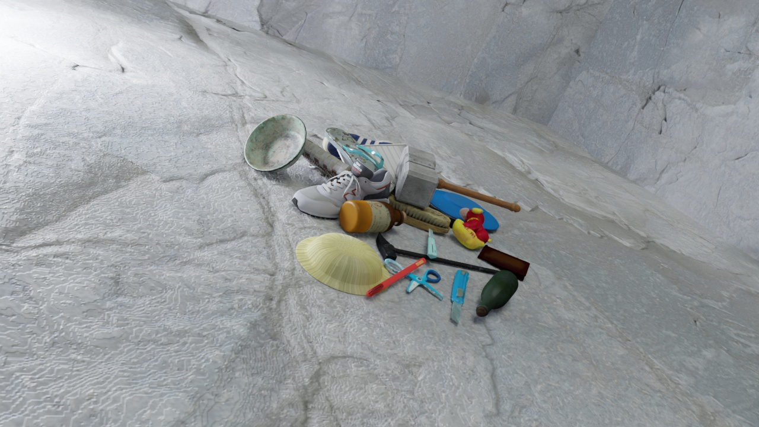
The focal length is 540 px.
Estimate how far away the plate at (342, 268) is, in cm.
99.6
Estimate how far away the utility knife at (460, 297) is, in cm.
105.8
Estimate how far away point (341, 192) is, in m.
1.135
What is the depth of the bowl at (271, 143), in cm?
125.2
